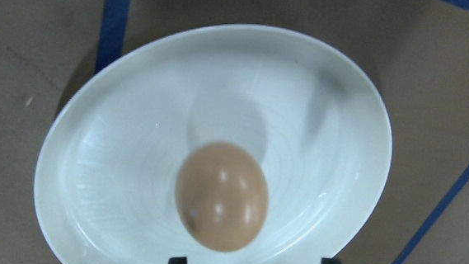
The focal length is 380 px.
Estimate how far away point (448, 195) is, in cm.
26.7
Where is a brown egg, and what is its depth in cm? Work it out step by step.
Pixel: (220, 183)
Edge pixels: (175, 197), (267, 197)
Apparent span = 267 − 175 = 92 px
Real span ≈ 5.3 cm
Depth = focal length × real span / apparent span = 380 × 5.3 / 92 = 21.9 cm
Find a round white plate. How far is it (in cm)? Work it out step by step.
Pixel: (269, 90)
Edge pixels: (40, 222), (385, 112)
Apparent span = √((385 − 40)² + (222 − 112)²) = 362 px
Real span ≈ 18.1 cm
Depth = focal length × real span / apparent span = 380 × 18.1 / 362 = 19.0 cm
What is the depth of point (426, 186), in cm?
25.6
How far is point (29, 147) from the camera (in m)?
0.185
